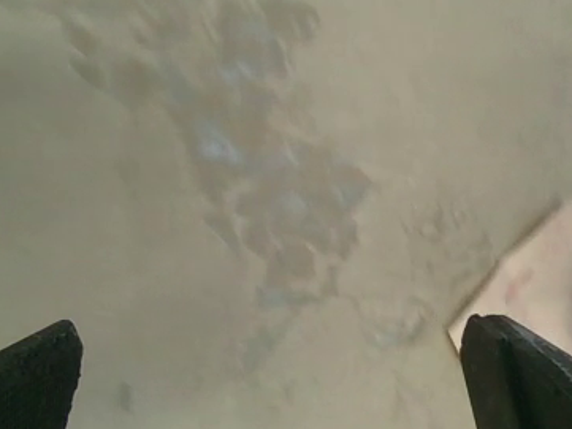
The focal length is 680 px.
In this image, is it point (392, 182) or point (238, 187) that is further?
point (392, 182)

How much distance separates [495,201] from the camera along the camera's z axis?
410 millimetres

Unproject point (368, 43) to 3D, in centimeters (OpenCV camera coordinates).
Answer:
(4.3, -8.8, 35.0)

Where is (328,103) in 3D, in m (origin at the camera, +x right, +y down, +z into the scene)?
(0.021, -0.054, 0.332)

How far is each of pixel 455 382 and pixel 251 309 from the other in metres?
0.15

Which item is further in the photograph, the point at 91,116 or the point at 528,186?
the point at 528,186

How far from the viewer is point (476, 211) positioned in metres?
0.40

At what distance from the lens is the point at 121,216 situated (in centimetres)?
26.6

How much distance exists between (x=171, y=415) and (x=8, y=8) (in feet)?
0.54

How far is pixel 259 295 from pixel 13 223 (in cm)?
10.8

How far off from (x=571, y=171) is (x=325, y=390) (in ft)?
0.84

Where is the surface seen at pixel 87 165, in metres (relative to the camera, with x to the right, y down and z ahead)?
(-0.074, -0.018, 0.258)

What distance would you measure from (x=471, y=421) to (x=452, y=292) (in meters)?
0.08

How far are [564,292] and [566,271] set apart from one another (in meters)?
0.01

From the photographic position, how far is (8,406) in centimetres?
10.4

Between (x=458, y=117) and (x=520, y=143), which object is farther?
(x=520, y=143)

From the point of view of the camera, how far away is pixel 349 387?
1.090 feet

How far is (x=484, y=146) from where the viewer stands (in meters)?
0.41

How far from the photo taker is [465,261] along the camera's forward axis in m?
0.39

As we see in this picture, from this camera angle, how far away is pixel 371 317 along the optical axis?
1.126ft

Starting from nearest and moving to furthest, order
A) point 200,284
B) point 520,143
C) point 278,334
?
1. point 200,284
2. point 278,334
3. point 520,143

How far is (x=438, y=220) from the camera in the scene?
1.238 ft

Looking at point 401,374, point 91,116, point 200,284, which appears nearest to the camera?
point 91,116
